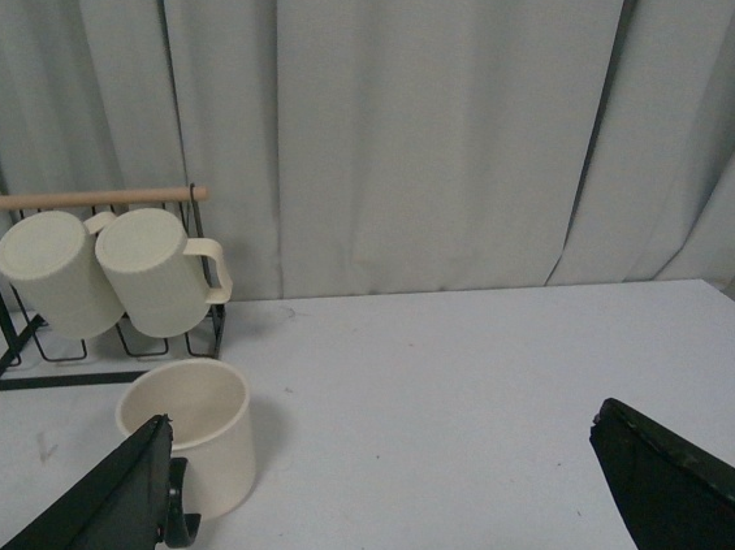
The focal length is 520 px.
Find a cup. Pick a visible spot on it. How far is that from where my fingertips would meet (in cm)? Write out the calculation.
Where the fingertips would meet: pixel (360, 417), depth: about 10.0 cm
Cup: pixel (202, 393), depth: about 42.5 cm
Ahead = object depth - fingertip depth = 42.5 - 10.0 = 32.5 cm
Right of the fingertips: about -10.4 cm
Down from the fingertips: about 5.3 cm
Distance = sqrt(ahead^2 + right^2 + down^2) = sqrt(32.5^2 + (-10.4)^2 + 5.3^2) = 34.5 cm
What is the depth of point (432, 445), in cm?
43.6
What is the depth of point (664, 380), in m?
0.499
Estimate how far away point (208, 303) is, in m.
0.492
